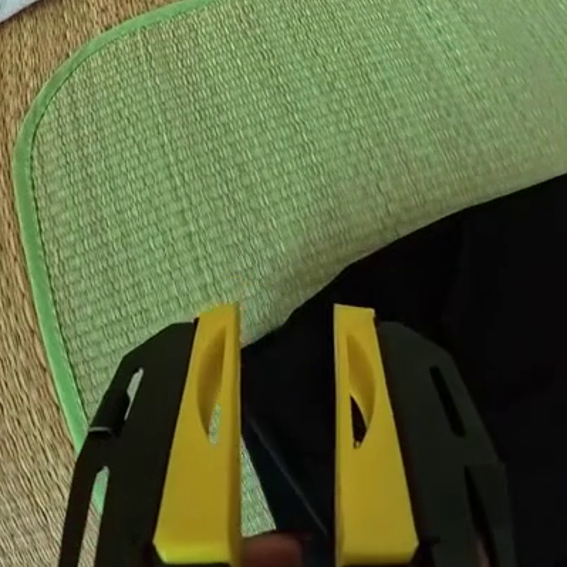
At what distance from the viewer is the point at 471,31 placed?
0.836 feet

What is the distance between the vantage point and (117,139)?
23.1cm

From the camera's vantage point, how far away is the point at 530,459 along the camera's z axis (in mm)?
198

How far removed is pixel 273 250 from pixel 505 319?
0.141 metres

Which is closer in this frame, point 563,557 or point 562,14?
point 563,557

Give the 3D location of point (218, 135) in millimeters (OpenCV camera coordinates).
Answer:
(-40, -90, 234)

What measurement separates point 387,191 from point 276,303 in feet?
0.309

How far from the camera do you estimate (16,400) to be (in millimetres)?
202

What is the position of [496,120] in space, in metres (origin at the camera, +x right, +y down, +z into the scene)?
(0.146, -0.117, 0.243)

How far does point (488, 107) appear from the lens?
0.244 metres

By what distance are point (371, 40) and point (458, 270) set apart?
6.77 inches

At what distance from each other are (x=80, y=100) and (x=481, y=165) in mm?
268

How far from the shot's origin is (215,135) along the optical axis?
23.3 cm

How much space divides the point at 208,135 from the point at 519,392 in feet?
0.796

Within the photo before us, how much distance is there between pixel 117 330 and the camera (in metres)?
0.211

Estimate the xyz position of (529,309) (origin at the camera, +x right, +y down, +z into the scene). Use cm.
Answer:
(14.9, 1.3, 21.3)

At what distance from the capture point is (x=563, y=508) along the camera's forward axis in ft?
0.629

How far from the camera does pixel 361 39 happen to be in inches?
9.84

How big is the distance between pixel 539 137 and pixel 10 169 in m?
0.365
